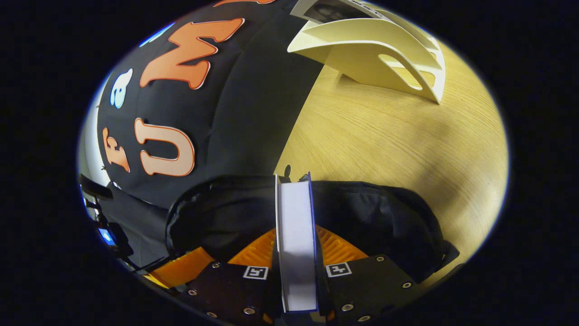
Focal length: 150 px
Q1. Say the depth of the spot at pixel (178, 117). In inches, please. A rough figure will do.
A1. About 15 inches.

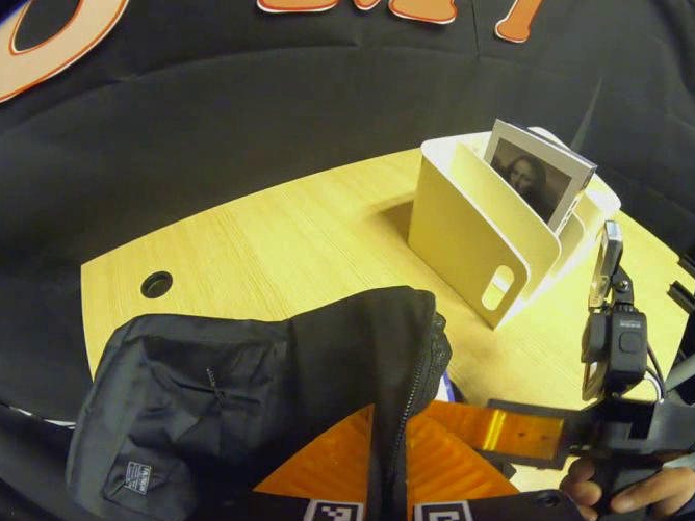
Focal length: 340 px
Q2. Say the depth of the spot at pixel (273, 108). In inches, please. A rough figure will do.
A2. About 20 inches.

